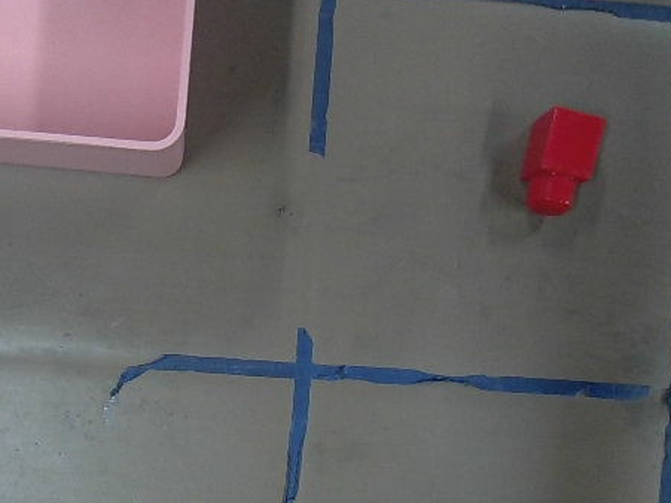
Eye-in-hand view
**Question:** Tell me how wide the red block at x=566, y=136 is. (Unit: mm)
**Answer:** Looks like 37 millimeters.

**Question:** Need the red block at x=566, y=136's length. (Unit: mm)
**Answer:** Estimated 60 millimeters.

